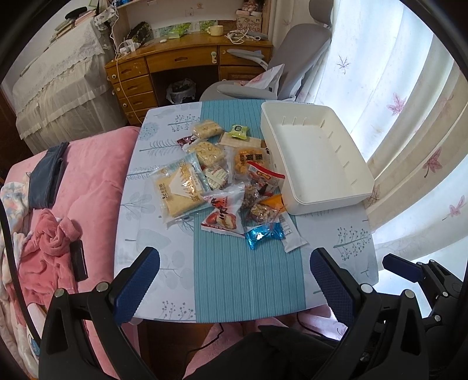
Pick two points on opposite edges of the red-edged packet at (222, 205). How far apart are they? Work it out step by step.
Actual size ~ 9.7 cm
Opposite edges: (222, 189), (222, 234)
Size in the image = 234 - 189 = 45 px
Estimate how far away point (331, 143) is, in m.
0.510
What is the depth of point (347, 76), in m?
0.371
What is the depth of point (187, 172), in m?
0.413
